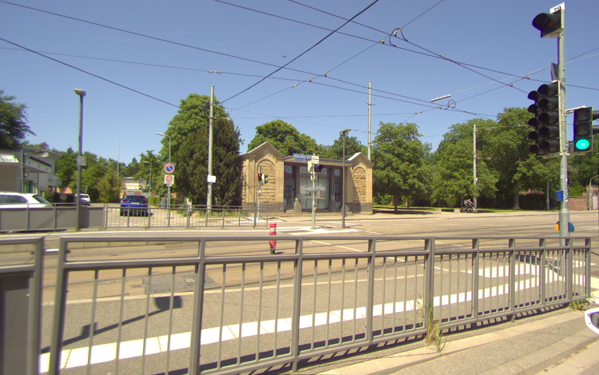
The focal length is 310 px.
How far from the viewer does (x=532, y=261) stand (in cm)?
683

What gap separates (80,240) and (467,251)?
10.7m

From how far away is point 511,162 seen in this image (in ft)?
145

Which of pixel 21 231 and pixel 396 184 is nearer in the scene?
pixel 21 231

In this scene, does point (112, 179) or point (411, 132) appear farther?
point (112, 179)

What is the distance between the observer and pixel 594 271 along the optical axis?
20.4ft

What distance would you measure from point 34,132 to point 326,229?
1143 inches

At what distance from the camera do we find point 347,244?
9489 millimetres

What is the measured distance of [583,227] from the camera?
15.6 meters

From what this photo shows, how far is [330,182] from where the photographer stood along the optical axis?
26.2m

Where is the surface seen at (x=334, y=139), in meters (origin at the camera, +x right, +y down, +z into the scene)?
(4.37, -6.39, 40.99)

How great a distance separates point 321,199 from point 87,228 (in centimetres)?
1832

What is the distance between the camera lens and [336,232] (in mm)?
12740

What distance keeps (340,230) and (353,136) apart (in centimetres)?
2808

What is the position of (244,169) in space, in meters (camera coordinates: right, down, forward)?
(-4.23, -1.45, 22.65)

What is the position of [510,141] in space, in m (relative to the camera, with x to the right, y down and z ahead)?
(27.44, -6.14, 40.45)

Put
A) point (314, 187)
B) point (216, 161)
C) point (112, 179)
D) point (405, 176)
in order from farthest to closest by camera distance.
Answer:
1. point (112, 179)
2. point (405, 176)
3. point (314, 187)
4. point (216, 161)

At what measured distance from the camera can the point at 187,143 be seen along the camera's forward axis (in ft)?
74.6

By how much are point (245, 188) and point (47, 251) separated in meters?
14.8

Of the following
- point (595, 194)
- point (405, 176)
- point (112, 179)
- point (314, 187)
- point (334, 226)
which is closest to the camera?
point (334, 226)

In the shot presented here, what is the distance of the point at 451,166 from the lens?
41161mm

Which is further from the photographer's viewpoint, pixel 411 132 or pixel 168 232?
pixel 411 132

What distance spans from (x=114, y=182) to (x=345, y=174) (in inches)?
2222
